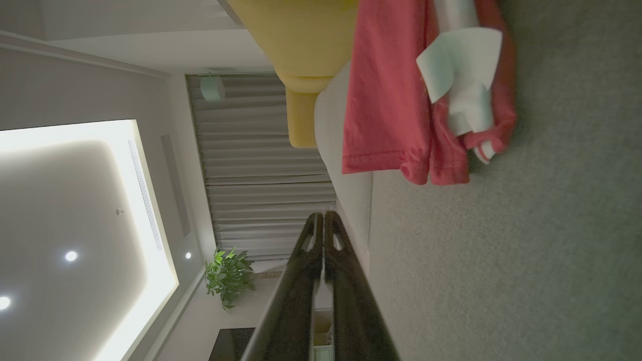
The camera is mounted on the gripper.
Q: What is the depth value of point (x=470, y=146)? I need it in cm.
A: 14.1cm
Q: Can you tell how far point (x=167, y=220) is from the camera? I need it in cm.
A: 332.2cm
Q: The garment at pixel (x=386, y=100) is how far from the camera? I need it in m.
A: 0.192m
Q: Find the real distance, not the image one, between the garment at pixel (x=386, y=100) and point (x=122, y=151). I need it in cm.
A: 339.8cm
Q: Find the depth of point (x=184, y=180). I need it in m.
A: 3.752m
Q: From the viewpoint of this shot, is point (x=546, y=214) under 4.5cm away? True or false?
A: false
